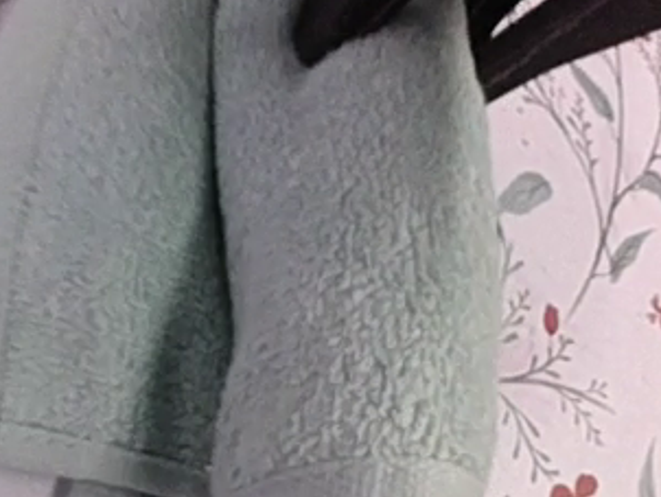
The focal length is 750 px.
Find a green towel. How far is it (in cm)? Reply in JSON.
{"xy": [360, 401], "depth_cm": 9.7}
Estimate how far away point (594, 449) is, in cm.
17.1
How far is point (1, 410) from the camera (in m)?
0.120
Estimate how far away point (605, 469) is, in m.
0.170
